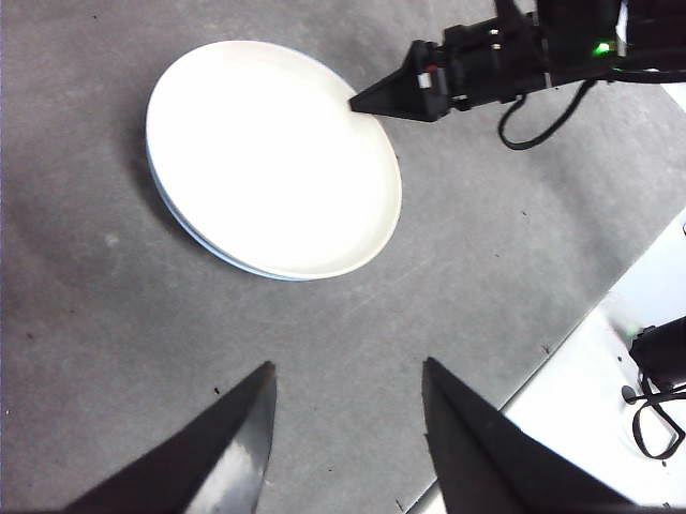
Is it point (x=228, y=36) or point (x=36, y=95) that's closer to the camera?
It looks like point (x=36, y=95) is nearer.
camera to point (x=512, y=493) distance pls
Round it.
Looks like 0.07 m.
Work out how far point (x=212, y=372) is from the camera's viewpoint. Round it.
It's roughly 0.35 m from the lens.
